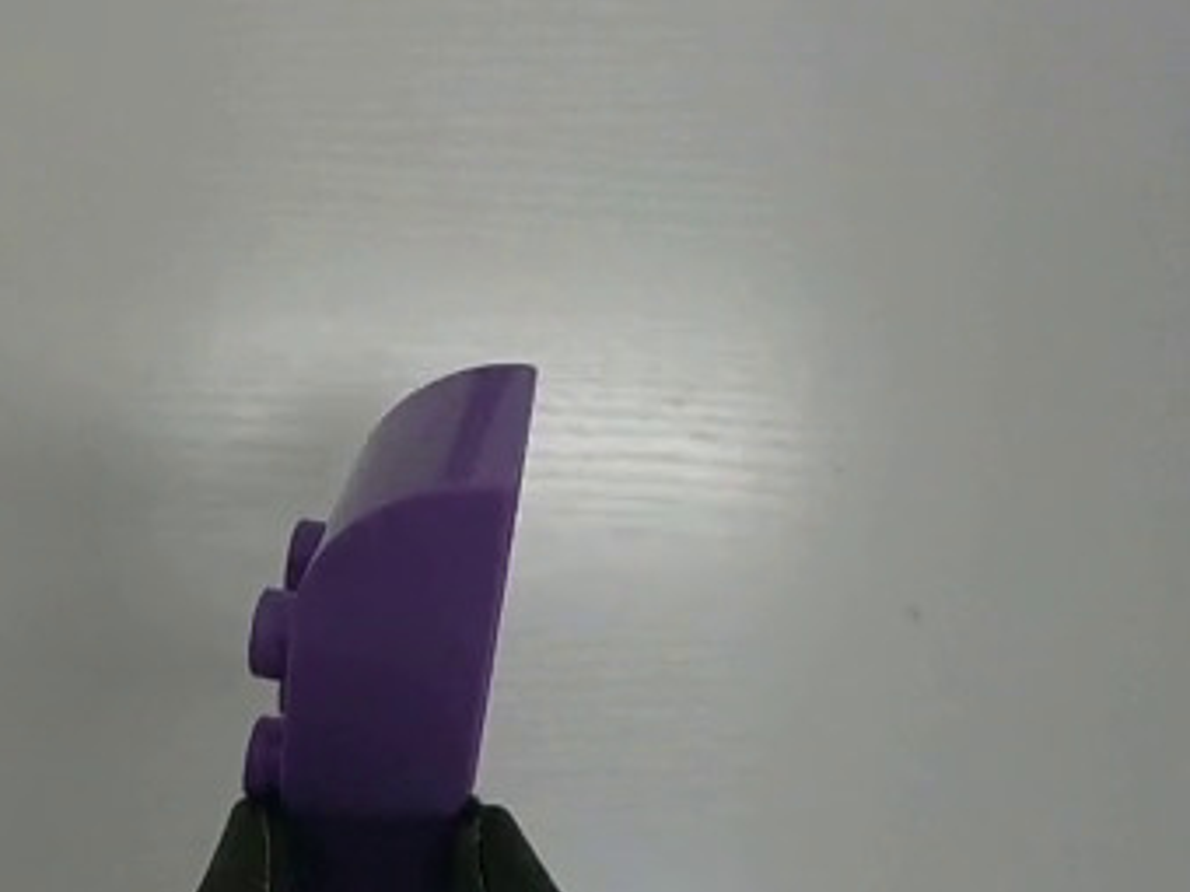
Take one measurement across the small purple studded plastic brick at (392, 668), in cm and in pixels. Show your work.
True size ≈ 2.5 cm
Endpoints: (251, 647), (487, 683)
Size in the image = √((487 − 251)² + (683 − 647)²) = 239 px
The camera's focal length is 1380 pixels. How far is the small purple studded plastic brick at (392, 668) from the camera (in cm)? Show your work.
Depth = focal length × true size ÷ size in the image = 1380 × 2.5 ÷ 239 = 14.4 cm
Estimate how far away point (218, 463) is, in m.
0.322
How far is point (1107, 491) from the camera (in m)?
0.330
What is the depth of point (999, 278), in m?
0.323
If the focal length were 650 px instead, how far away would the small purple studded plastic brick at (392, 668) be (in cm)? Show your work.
Depth = focal length × true size ÷ size in the image = 650 × 2.5 ÷ 239 = 6.8 cm
